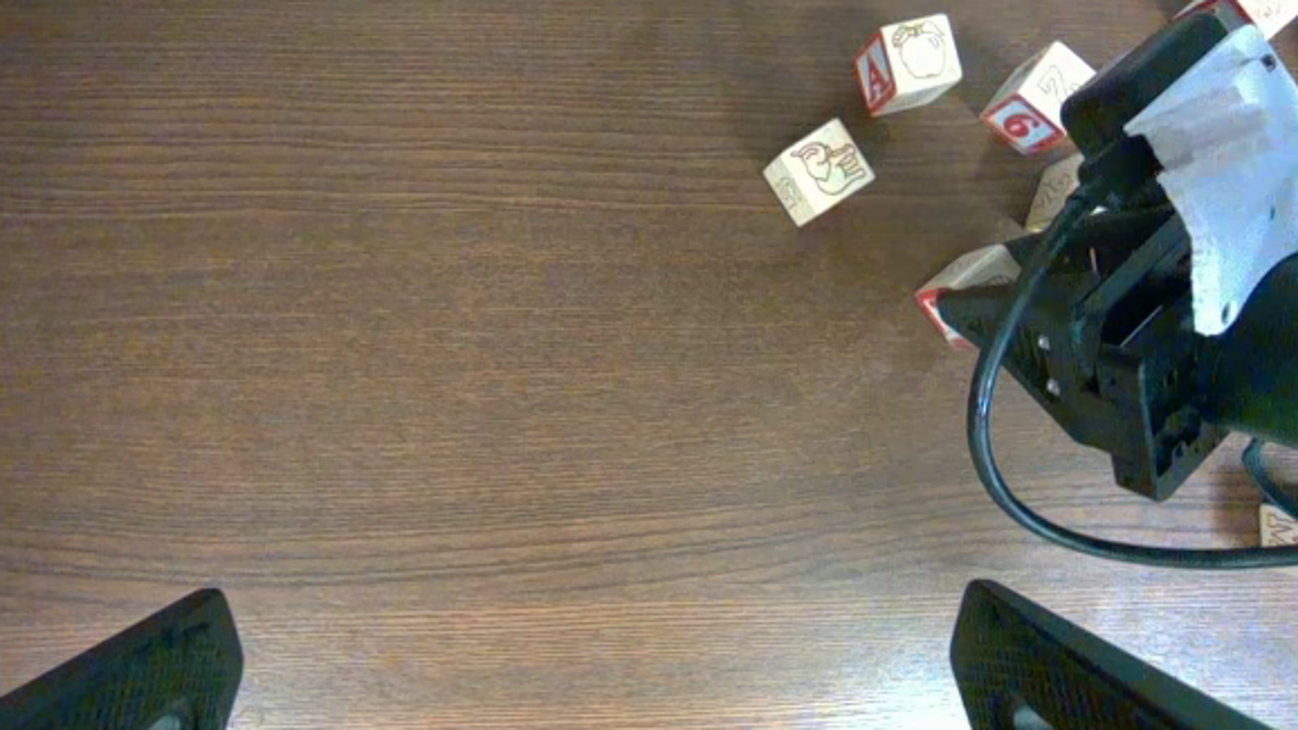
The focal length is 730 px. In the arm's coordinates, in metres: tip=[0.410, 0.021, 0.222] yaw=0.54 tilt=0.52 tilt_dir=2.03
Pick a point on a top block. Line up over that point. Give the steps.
Top block: pixel (906, 64)
Spot straight below the gripper: (572, 472)
Error right in the image: about 0.139 m
Error up in the image: about 0.178 m
Image right, in the arm's axes = (cos(yaw), sin(yaw)) = (cos(0.54), sin(0.54)) = (0.858, 0.514)
Image up, in the arm's axes = (-sin(yaw), cos(yaw)) = (-0.514, 0.858)
Move = error right * image right + error up * image up = 0.139 * (0.858, 0.514) + 0.178 * (-0.514, 0.858) = (0.028, 0.224) m
Goal = tip + move = (0.410, 0.021) + (0.028, 0.224) = (0.438, 0.245) m
Length of the move = sqrt(0.028^2 + 0.224^2) = 0.226 m
Lined up before moving (within 0.02 m)? 0.226 >= 0.02, so no
